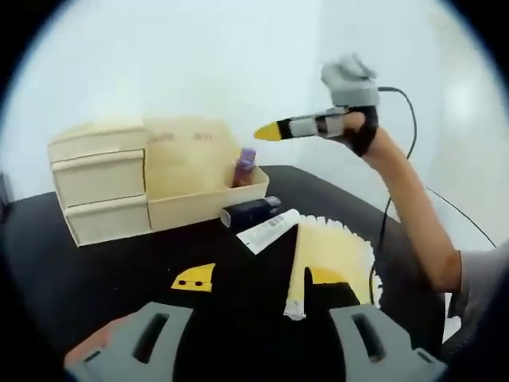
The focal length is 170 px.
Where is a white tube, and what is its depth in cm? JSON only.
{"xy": [269, 231], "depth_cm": 25.2}
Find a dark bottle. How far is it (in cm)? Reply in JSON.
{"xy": [250, 212], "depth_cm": 27.2}
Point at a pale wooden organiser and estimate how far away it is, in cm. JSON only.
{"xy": [119, 187], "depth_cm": 15.1}
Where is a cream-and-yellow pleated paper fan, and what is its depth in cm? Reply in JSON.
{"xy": [330, 263], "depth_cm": 20.9}
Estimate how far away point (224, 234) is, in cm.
24.4
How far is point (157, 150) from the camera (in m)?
0.257
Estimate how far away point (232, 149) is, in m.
0.377
